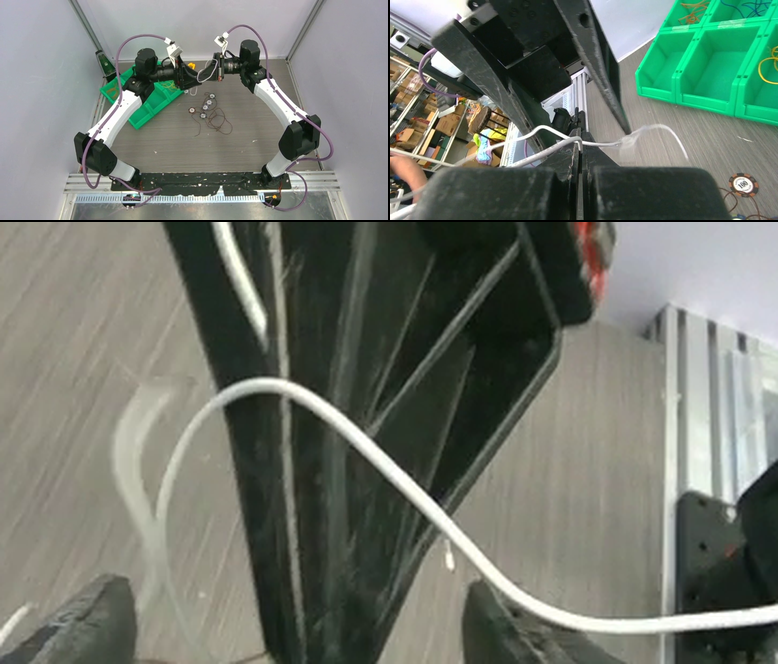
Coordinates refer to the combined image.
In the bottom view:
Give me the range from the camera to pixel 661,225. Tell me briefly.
Estimated at 31.1 inches.

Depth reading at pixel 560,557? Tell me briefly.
Depth: 24.9 inches.

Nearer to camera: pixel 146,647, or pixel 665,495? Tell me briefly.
Closer: pixel 146,647

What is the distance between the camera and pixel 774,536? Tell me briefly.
Its depth is about 21.4 inches.

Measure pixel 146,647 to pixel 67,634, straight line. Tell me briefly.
Straight line: 16.0 inches.

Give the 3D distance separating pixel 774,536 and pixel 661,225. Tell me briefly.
About 13.3 inches, straight-line.

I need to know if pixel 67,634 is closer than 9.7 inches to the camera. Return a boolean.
true

